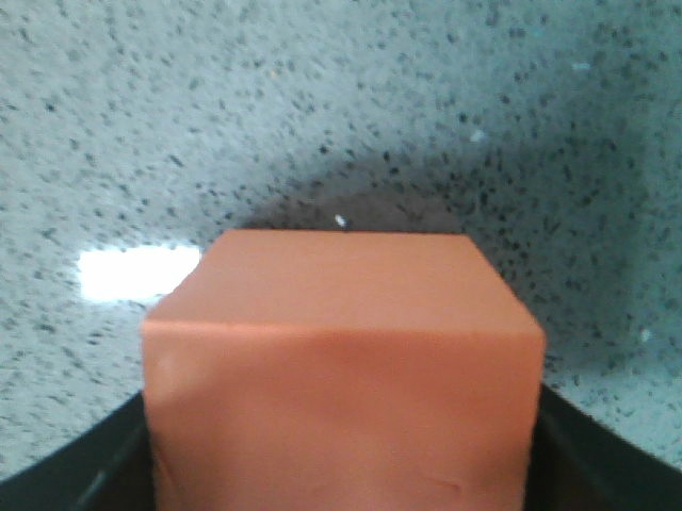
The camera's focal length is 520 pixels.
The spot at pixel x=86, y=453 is 7.3 cm above the work surface.
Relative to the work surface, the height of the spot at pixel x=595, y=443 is 6.8 cm.
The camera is 13.5 cm above the work surface.
